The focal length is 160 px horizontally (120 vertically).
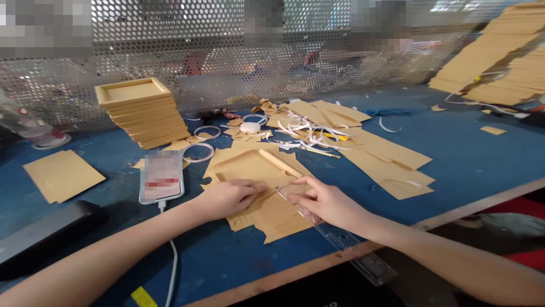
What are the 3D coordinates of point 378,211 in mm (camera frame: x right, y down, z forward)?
(191, 142, 335)

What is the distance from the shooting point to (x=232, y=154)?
1.287 ft

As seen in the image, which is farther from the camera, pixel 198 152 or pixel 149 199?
pixel 198 152

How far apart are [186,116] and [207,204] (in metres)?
0.456

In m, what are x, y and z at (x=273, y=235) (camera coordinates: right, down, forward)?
(0.000, 0.178, 0.257)

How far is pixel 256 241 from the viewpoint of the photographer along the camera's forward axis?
0.248m

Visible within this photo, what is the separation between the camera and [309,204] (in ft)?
0.918

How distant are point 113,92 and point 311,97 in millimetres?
711

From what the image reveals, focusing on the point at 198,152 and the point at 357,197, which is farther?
the point at 198,152

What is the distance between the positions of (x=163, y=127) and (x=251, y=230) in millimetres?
368

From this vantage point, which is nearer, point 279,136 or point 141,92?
point 141,92

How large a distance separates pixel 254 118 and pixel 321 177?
334 millimetres

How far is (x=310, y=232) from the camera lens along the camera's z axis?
275 mm

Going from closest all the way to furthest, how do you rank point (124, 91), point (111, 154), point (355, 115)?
1. point (124, 91)
2. point (111, 154)
3. point (355, 115)

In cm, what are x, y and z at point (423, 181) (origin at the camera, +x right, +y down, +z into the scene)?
(32.6, 8.3, 42.4)

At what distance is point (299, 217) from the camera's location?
291 mm

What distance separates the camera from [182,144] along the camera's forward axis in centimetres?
40.2

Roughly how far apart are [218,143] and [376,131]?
49.6cm

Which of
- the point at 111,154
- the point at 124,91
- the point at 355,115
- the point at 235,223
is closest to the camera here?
the point at 235,223

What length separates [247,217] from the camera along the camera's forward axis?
0.275 m

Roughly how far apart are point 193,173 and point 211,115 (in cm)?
32.4

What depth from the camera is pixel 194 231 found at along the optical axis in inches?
9.47

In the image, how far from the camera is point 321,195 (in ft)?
0.895
